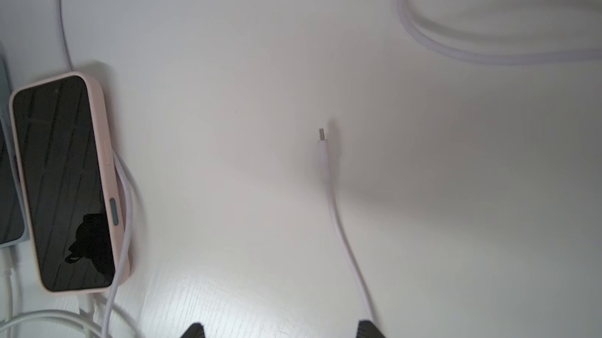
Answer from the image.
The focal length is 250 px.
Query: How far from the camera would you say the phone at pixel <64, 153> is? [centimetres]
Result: Close to 19.5 cm.
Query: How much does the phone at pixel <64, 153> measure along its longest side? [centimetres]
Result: I make the phone at pixel <64, 153> about 15.7 cm.
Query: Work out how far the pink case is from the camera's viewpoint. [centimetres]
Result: 19.3 cm from the camera.
